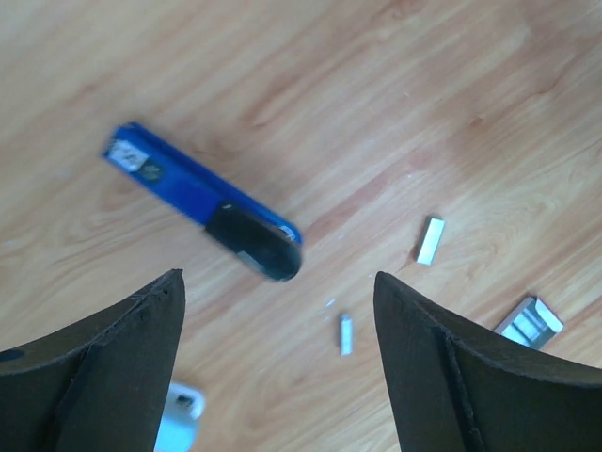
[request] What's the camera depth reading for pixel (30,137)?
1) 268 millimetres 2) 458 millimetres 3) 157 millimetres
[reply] 1
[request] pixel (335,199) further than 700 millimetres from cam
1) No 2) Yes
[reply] 1
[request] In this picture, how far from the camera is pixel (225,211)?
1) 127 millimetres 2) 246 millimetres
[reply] 2
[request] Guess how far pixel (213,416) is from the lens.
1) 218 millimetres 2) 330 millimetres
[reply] 2
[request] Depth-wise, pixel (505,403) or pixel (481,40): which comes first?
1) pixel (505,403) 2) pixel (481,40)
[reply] 1
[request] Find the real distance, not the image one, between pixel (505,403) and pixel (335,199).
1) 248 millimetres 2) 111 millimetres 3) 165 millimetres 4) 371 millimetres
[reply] 1
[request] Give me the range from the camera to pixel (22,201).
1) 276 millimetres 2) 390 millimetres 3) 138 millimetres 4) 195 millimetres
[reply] 1
